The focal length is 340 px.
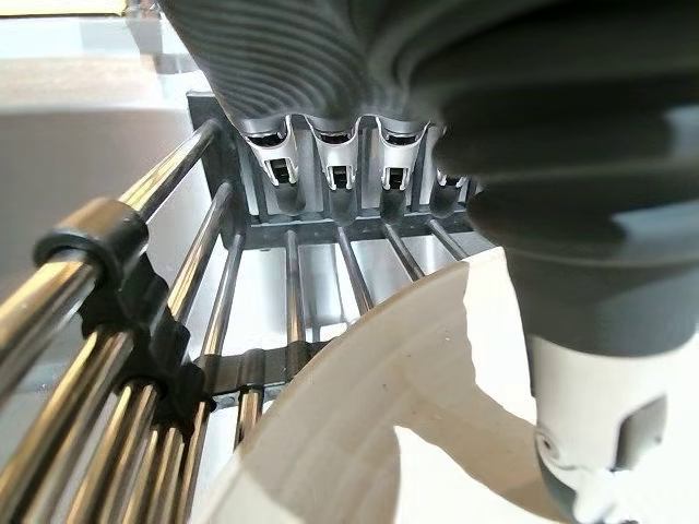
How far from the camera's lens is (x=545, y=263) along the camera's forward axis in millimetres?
68

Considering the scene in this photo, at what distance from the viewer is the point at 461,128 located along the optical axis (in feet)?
0.23

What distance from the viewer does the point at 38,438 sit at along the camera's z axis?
65mm

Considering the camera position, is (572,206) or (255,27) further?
(255,27)

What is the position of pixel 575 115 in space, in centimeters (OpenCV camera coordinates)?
(3.6, -2.7, 5.6)

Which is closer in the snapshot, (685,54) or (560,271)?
(685,54)

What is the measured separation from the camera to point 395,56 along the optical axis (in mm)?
70

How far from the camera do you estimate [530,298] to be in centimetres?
7.4

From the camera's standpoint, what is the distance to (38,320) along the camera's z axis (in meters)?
0.07

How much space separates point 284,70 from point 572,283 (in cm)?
9.4

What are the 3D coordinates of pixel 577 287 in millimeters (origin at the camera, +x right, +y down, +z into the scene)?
(43, 1, 66)

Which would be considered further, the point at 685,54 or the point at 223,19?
the point at 223,19

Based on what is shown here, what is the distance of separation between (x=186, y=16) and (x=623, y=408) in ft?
0.47

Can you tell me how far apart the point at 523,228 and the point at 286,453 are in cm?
8.3

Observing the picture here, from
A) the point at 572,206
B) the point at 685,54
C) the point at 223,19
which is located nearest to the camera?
the point at 685,54

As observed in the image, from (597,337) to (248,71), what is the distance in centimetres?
11.5

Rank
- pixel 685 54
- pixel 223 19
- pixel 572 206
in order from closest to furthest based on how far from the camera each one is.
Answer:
pixel 685 54, pixel 572 206, pixel 223 19

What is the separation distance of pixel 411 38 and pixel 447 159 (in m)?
0.02

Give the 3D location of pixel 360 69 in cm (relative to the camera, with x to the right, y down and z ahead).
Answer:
(0.1, -5.7, 9.2)

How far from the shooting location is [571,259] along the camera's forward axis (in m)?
0.06

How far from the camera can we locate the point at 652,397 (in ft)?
0.23

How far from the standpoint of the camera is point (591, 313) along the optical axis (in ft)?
0.22

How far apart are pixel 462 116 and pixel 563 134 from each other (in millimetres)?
19
